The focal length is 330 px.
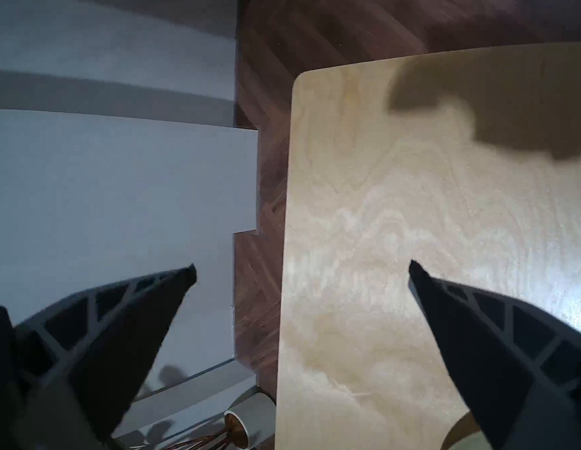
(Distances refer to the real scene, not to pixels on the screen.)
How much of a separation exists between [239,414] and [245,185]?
3.585ft

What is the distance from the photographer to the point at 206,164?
1.372 metres

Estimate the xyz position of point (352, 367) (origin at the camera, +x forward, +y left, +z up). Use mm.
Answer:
(340, -63, -148)

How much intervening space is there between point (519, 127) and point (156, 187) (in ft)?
4.068

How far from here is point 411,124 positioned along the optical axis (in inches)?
10.23

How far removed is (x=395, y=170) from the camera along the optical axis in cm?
27.6

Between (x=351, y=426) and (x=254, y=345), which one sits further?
(x=254, y=345)

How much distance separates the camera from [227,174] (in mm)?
1456

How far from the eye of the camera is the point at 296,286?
1.251 ft

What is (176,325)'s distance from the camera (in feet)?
5.302

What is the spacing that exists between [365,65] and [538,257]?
0.696ft

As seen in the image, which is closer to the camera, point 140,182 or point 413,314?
point 413,314

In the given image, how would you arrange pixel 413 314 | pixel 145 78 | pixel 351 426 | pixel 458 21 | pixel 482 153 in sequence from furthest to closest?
1. pixel 145 78
2. pixel 458 21
3. pixel 351 426
4. pixel 413 314
5. pixel 482 153

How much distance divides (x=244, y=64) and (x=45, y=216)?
110.9 cm

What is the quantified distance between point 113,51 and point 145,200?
2.071 ft

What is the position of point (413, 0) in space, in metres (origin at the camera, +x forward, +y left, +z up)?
(0.910, -0.394, 0.712)

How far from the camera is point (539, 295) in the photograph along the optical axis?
0.211 m

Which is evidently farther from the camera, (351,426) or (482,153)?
(351,426)

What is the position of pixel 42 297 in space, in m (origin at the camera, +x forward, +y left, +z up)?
(1.176, 0.954, -0.294)

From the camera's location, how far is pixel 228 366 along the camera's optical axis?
1832mm

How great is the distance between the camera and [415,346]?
0.287 meters

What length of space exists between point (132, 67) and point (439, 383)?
58.57 inches

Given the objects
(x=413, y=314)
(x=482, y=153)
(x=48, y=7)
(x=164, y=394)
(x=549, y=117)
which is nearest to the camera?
(x=549, y=117)
